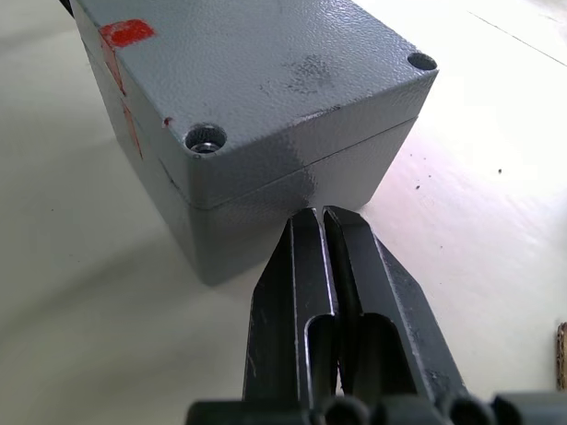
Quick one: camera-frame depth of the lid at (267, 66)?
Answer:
0.080m
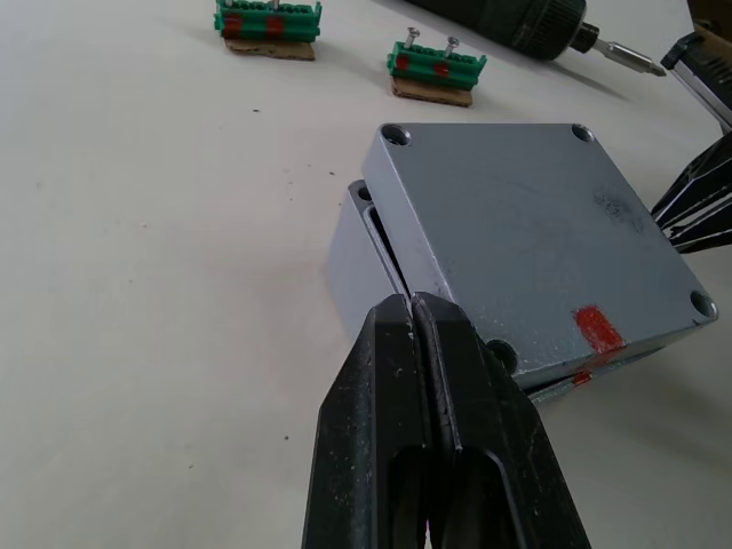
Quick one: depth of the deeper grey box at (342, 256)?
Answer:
0.131m
